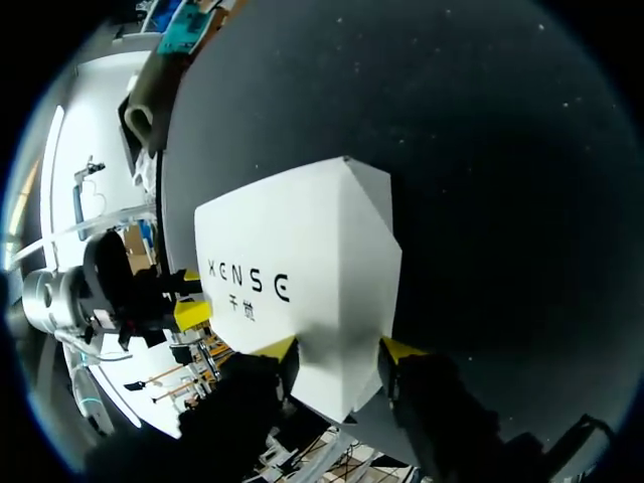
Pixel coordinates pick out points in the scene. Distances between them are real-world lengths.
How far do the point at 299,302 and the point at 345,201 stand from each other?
0.053 m

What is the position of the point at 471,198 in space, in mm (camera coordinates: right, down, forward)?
(66, -28, 84)

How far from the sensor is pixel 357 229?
0.088 metres

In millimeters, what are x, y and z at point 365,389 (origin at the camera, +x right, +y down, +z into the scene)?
(20, 86, 117)

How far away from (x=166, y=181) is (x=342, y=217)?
28.49 inches

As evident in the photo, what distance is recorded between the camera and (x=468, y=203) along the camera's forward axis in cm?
8.6

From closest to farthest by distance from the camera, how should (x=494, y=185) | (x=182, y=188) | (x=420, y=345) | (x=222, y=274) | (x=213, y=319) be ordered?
(x=494, y=185), (x=420, y=345), (x=222, y=274), (x=213, y=319), (x=182, y=188)

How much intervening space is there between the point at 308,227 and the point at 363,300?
42 millimetres

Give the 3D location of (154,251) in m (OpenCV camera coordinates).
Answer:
(-1.130, -0.037, 0.956)

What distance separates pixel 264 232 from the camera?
108mm

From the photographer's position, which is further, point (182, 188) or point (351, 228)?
point (182, 188)

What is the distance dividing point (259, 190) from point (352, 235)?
59 millimetres

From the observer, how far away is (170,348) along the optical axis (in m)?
1.174

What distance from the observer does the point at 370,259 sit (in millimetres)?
96

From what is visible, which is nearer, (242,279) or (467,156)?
(467,156)

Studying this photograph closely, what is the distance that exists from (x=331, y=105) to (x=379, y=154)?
5.3cm

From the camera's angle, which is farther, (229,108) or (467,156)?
(229,108)

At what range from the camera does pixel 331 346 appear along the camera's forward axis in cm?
9.6

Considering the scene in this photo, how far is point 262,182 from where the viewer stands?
10.4cm

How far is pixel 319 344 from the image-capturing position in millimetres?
100

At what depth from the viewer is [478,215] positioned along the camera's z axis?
84 mm

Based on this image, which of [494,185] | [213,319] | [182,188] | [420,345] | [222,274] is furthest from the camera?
[182,188]

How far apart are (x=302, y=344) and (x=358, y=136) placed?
0.407 feet
